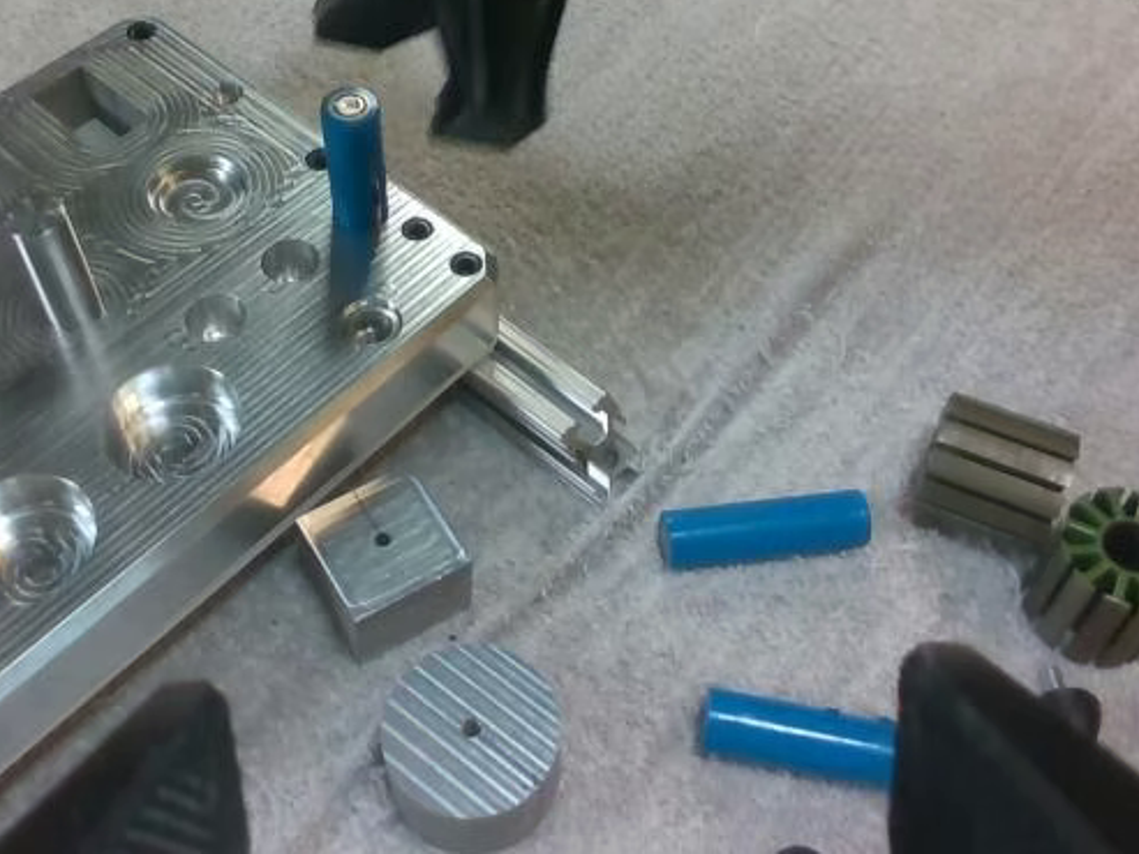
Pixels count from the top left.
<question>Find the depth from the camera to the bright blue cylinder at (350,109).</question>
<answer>42.3 cm.</answer>
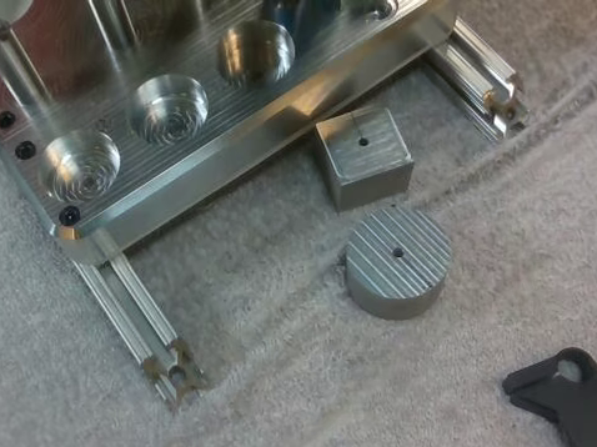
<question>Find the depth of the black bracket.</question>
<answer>35.4 cm.</answer>
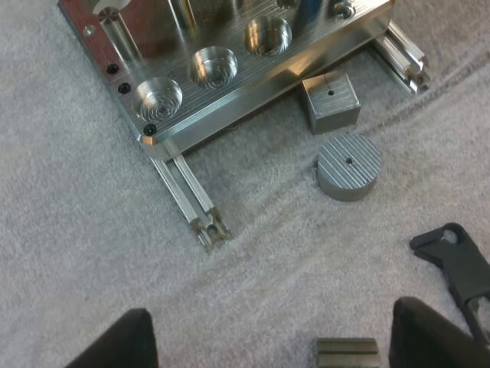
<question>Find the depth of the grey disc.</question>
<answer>37.2 cm.</answer>
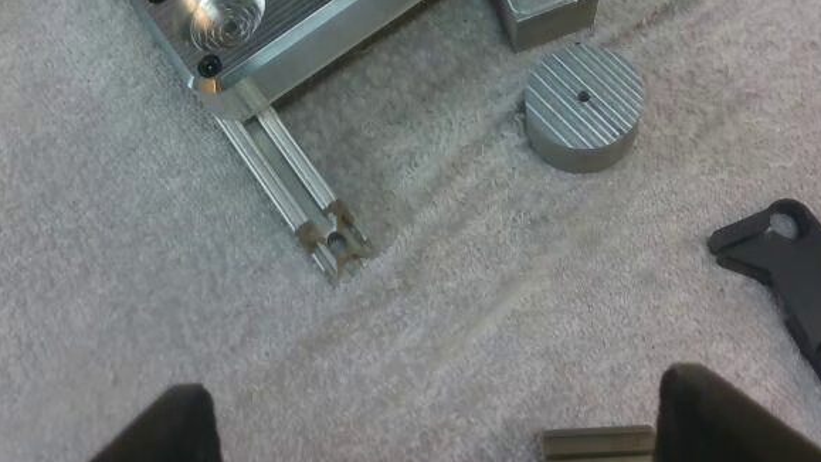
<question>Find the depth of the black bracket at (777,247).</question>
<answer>35.2 cm.</answer>
